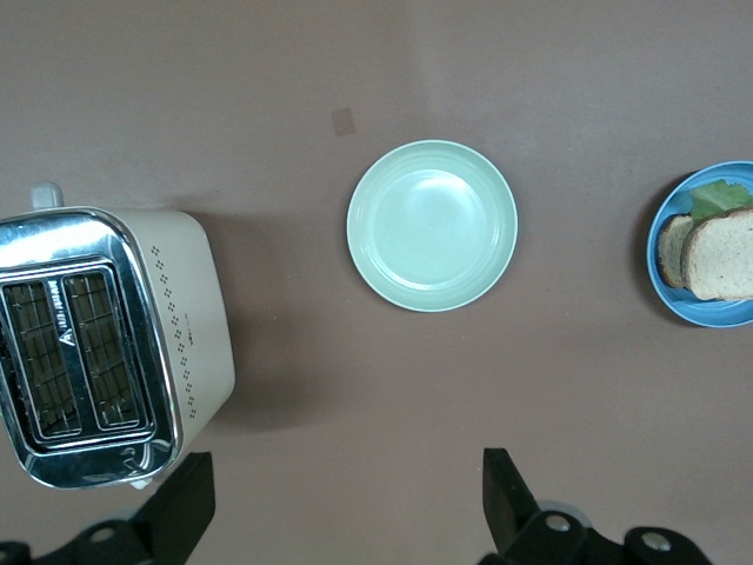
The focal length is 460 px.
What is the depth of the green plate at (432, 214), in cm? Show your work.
Actual size ~ 20.0 cm
Edges: (432, 140), (432, 311)
Size in pixels = 311 - 140 = 171 px
Depth = focal length * actual size / size in pixels = 460 * 20.0 / 171 = 53.8 cm
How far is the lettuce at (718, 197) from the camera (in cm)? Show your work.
Actual size ~ 3.8 cm
Edges: (714, 181), (723, 212)
Size in pixels = sqrt((723 - 714)**2 + (212 - 181)**2) = 32 px
Depth = focal length * actual size / size in pixels = 460 * 3.8 / 32 = 54.6 cm
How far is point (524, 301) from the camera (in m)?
0.571
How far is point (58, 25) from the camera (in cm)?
51.8
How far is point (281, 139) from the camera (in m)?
0.539
